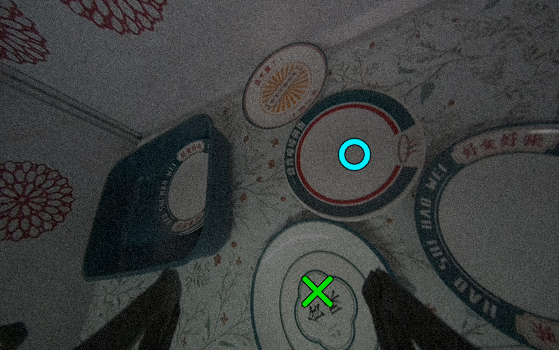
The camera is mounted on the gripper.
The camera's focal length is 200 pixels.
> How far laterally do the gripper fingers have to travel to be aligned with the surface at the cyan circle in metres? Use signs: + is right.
0.110
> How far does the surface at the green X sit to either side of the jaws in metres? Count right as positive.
0.052
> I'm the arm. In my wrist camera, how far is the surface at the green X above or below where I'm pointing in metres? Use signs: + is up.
-0.148
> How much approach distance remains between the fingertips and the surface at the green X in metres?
0.092
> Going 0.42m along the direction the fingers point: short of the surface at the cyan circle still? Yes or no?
no
